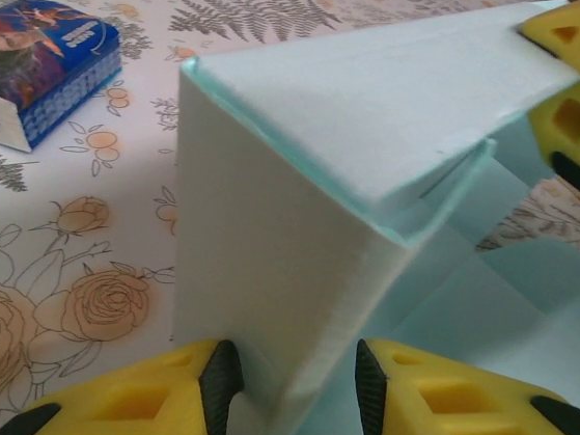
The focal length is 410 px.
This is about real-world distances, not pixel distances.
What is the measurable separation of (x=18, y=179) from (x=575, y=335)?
24.9 cm

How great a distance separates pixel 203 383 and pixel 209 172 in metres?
0.036

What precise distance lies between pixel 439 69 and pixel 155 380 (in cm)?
8.1

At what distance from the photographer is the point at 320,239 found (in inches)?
2.22

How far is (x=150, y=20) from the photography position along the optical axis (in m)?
0.262

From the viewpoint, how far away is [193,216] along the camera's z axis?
7.8cm

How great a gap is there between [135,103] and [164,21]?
96mm

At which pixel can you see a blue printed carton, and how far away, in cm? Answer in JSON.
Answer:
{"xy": [24, 63], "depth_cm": 15.8}

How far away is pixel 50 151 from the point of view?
0.171m

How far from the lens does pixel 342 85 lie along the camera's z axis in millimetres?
68

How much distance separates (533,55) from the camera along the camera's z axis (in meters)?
0.106

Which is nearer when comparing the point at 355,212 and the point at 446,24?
the point at 355,212

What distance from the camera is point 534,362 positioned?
169mm

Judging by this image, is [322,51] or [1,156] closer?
[322,51]

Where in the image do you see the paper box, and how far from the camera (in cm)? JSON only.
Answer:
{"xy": [294, 198], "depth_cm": 5.7}

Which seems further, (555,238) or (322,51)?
(555,238)

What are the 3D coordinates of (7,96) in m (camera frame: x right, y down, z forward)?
(-0.104, -0.045, 0.146)

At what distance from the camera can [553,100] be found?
117 mm

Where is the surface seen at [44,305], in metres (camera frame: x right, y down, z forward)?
(-0.080, 0.029, 0.130)
